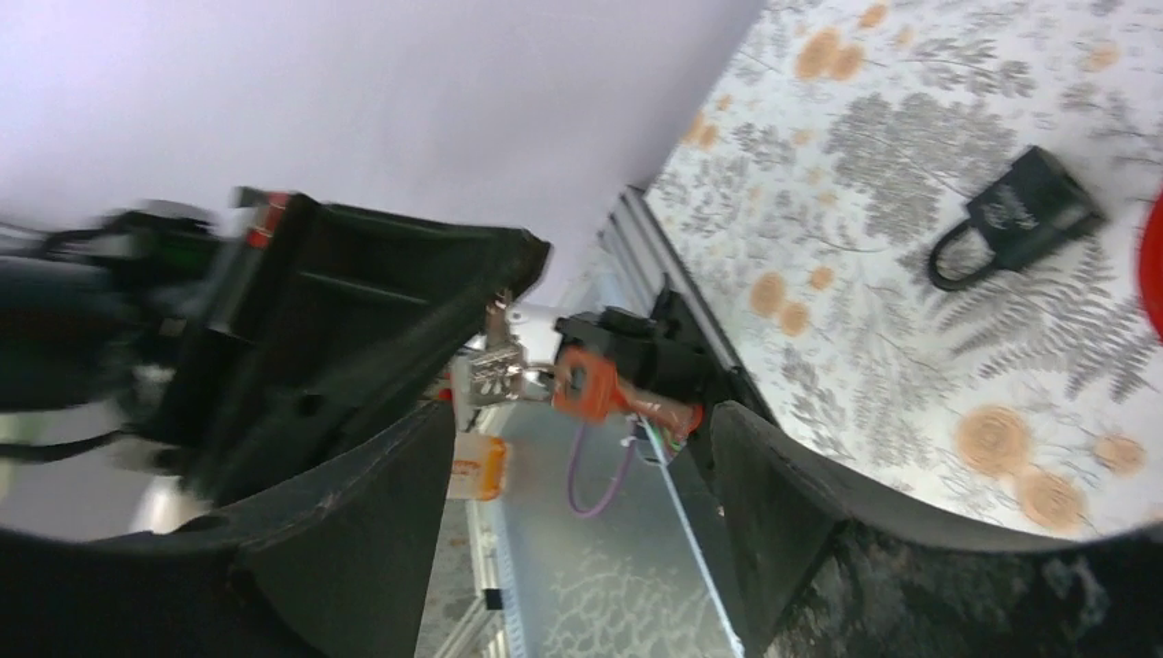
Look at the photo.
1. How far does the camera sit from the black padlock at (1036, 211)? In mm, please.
approx. 319 millimeters
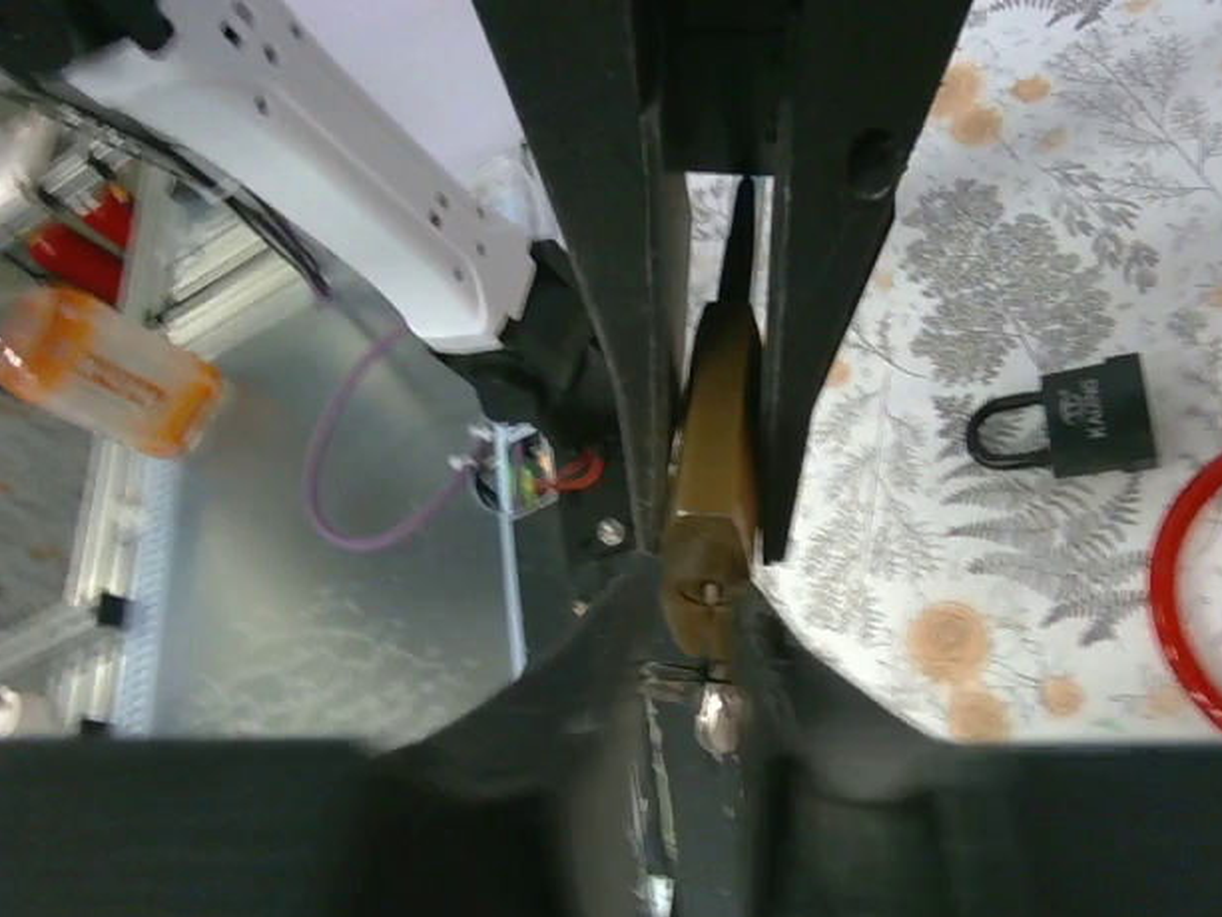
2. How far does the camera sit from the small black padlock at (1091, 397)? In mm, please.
approx. 417 millimeters
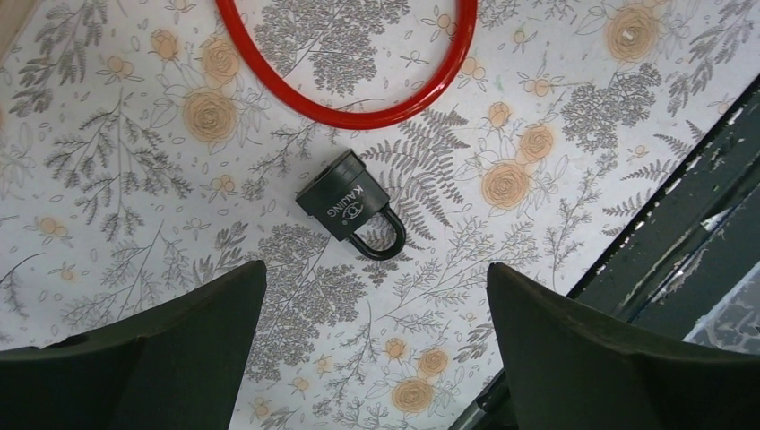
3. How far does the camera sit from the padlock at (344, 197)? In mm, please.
approx. 283 millimeters
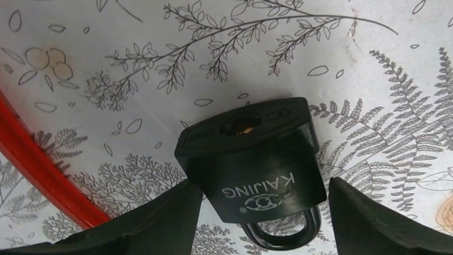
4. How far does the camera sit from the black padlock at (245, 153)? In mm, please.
approx. 112 millimeters
